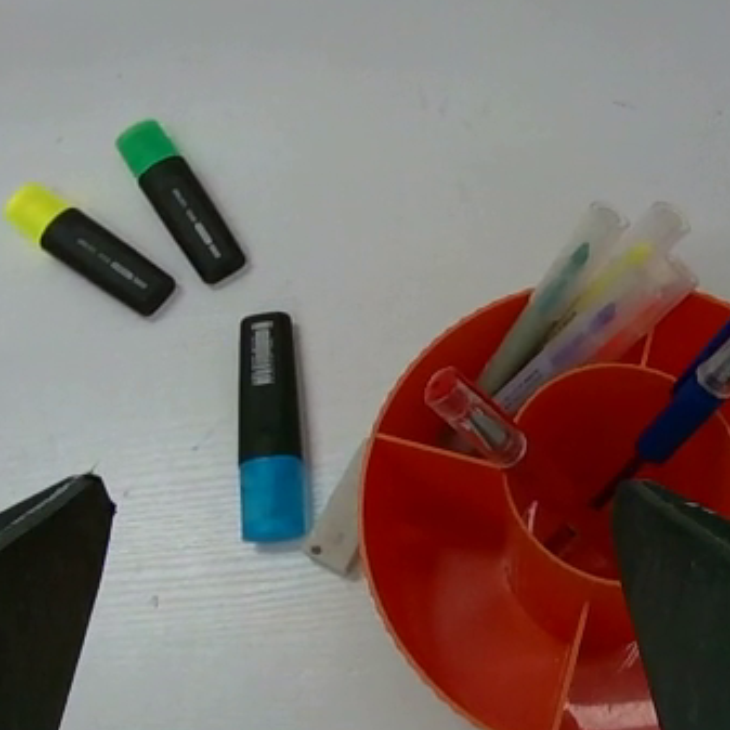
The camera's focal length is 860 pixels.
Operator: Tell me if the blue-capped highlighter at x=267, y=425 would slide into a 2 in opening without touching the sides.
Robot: Yes
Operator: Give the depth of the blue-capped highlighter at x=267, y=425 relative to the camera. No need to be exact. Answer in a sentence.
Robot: Along the camera's viewing axis, the blue-capped highlighter at x=267, y=425 is 0.36 m out.
